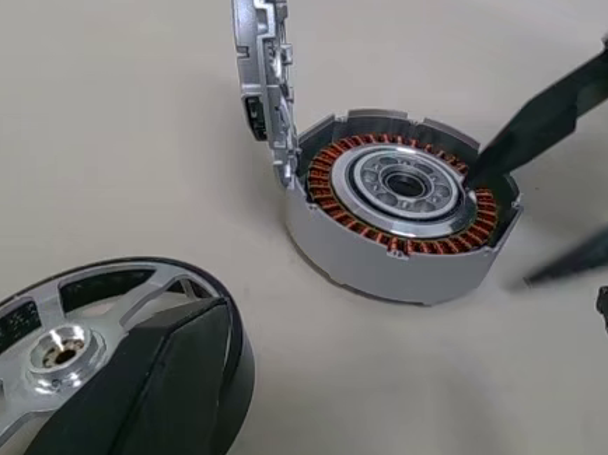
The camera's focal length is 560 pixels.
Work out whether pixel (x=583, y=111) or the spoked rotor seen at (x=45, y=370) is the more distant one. Pixel (x=583, y=111) is further.
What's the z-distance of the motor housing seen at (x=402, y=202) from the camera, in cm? Its depth is about 19.2 cm.
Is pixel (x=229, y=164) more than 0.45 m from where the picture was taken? no
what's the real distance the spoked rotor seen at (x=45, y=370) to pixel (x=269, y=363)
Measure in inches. It's about 2.3 in.
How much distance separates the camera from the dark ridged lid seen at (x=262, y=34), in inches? Around 5.5 in.
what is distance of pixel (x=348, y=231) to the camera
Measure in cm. Its depth is about 17.3 cm.
